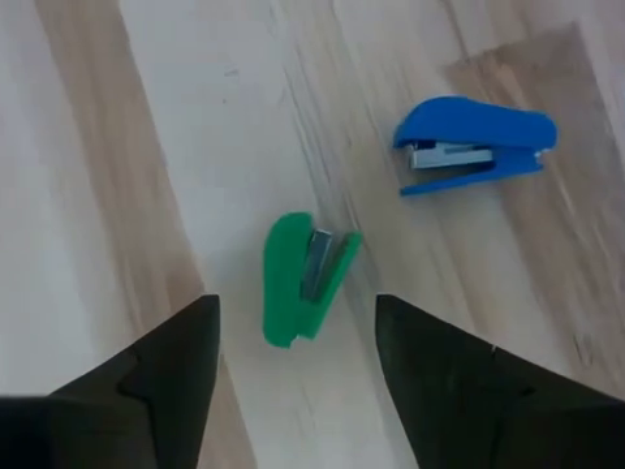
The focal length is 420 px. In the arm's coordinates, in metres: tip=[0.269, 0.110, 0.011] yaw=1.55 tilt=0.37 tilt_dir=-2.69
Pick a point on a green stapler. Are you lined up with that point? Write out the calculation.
Green stapler: at (306, 276)
Spot straight below the gripper: (303, 306)
Offset right in the image ~ 0.001 m
Offset up in the image ~ 0.008 m
Image right, in the arm's axes = (cos(yaw), sin(yaw)) = (cos(1.55), sin(1.55)) = (0.021, 1.000)
Image up, in the arm's axes = (-sin(yaw), cos(yaw)) = (-1.000, 0.021)
Move = offset right * image right + offset up * image up = 0.001 * (0.021, 1.000) + 0.008 * (-1.000, 0.021) = (-0.008, 0.001) m
Goal = tip + move = (0.269, 0.110) + (-0.008, 0.001) = (0.261, 0.111) m
Distance to move = sqrt((-0.008)**2 + 0.001**2) = 0.008 m
Lined up (within 0.02 m)? 0.008 < 0.02, so yes
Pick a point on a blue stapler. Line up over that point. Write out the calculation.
Blue stapler: at (478, 143)
Spot straight below the gripper: (303, 306)
Offset right in the image ~ 0.047 m
Offset up in the image ~ 0.044 m
Image right, in the arm's axes = (cos(yaw), sin(yaw)) = (cos(1.55), sin(1.55)) = (0.021, 1.000)
Image up, in the arm's axes = (-sin(yaw), cos(yaw)) = (-1.000, 0.021)
Move = offset right * image right + offset up * image up = 0.047 * (0.021, 1.000) + 0.044 * (-1.000, 0.021) = (-0.043, 0.048) m
Goal = tip + move = (0.269, 0.110) + (-0.043, 0.048) = (0.226, 0.158) m
Distance to move = sqrt((-0.043)**2 + 0.048**2) = 0.064 m
Lined up before moving (within 0.02 m)? 0.064 >= 0.02, so no
